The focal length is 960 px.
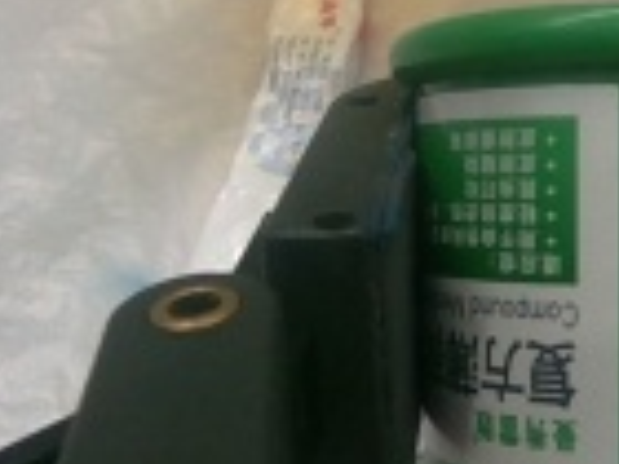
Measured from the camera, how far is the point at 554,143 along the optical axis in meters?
0.067

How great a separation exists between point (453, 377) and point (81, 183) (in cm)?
16.1

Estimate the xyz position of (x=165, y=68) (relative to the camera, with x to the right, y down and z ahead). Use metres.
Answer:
(-0.032, -0.039, 0.245)

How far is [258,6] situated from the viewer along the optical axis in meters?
0.259

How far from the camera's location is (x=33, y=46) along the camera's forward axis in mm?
251

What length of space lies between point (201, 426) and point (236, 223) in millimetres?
155

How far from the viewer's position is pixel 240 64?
0.245m

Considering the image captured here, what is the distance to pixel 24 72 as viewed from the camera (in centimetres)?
24.6

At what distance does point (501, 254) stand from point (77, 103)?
18.3cm

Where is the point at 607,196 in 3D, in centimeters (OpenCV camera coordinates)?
(2.1, -0.2, 6.5)

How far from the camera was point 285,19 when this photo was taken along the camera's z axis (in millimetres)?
238

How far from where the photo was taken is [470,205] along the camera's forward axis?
7.3cm

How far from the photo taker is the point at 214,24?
0.835 feet

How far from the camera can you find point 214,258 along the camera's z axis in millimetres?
206

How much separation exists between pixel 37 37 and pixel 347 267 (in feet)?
0.675

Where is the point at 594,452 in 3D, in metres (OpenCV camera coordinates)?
(0.020, 0.016, 0.067)

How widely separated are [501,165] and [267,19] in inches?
7.62
